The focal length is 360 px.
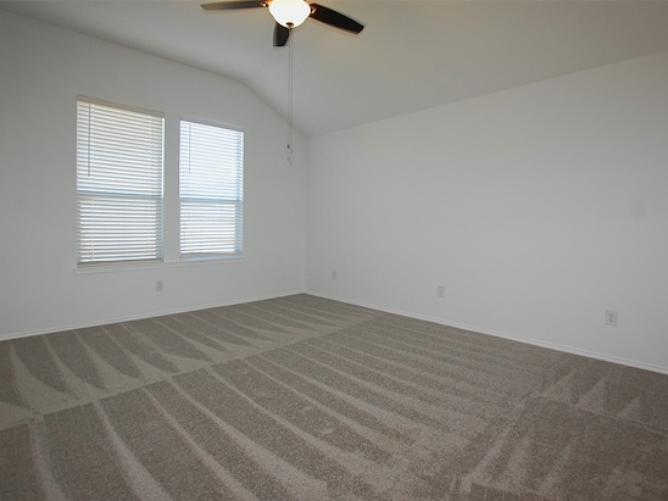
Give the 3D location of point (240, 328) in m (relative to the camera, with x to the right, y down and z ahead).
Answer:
(-0.99, 0.83, 3.74)

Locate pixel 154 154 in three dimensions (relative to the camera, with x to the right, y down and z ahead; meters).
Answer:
(-2.09, -1.12, 4.05)

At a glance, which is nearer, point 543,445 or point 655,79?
point 543,445

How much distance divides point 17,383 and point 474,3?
14.1ft

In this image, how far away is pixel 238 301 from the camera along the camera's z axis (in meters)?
4.88

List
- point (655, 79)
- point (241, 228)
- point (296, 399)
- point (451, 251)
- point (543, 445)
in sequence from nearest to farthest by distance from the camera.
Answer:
point (543, 445) → point (296, 399) → point (655, 79) → point (451, 251) → point (241, 228)

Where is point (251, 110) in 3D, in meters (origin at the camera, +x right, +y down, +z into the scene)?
(-1.15, -1.94, 4.91)

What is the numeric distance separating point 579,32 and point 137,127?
167 inches

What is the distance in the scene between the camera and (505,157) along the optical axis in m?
3.66

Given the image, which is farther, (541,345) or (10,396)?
(541,345)

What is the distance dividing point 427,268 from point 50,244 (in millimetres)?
3985

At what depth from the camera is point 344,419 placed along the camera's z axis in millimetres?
2063

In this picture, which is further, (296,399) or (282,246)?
(282,246)

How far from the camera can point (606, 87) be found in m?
3.08

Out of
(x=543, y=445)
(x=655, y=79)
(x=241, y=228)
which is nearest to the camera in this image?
(x=543, y=445)

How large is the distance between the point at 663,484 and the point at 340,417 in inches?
58.5

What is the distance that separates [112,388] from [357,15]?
3.51 m

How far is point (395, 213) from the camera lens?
180 inches

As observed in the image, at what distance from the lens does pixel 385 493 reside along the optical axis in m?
1.51

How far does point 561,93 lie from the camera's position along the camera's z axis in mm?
3287

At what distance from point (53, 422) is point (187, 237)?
2758 mm

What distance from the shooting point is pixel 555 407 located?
2311 mm

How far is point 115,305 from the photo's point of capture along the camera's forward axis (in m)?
3.79
